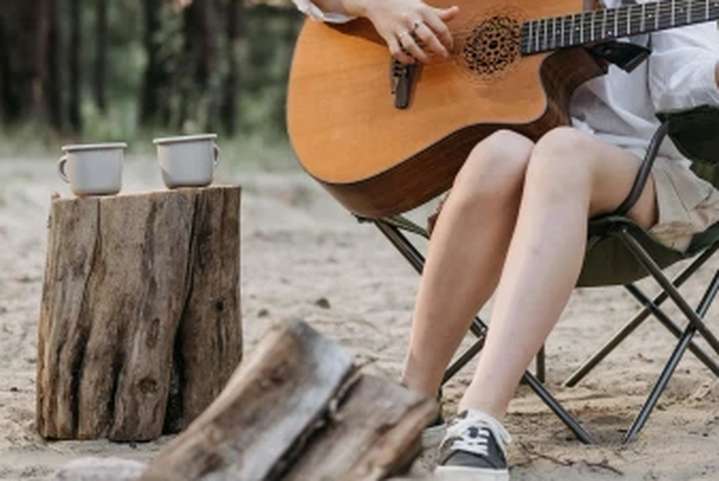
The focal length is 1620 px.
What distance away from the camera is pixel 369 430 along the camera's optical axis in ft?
7.16

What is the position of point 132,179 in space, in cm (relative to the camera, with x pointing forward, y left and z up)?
(860, 117, 32)

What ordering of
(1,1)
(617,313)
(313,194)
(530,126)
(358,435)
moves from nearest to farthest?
(358,435) < (530,126) < (617,313) < (313,194) < (1,1)

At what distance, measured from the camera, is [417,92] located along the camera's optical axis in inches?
117

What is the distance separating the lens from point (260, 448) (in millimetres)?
2151

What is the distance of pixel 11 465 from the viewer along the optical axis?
2883 millimetres

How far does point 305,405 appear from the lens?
219 cm

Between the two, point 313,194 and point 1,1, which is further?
point 1,1

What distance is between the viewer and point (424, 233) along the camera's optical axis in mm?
3080

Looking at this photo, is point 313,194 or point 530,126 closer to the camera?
point 530,126

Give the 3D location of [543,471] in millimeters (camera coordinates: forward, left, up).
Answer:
(2706, -305, -382)

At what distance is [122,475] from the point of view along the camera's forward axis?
2.31m

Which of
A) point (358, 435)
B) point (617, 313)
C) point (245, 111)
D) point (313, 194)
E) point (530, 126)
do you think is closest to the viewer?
point (358, 435)

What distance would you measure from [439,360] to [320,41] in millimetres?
762

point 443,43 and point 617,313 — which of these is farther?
point 617,313

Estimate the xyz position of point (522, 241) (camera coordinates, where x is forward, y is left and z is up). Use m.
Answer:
(2.64, -0.26, 0.00)

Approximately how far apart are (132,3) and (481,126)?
1066 inches

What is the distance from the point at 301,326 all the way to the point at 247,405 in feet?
0.41

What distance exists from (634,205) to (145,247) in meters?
0.93

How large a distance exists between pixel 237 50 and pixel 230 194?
37.8 ft

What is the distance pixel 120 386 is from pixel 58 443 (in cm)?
15

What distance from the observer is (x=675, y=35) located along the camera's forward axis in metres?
2.90

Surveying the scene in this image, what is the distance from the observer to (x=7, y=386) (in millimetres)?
3725
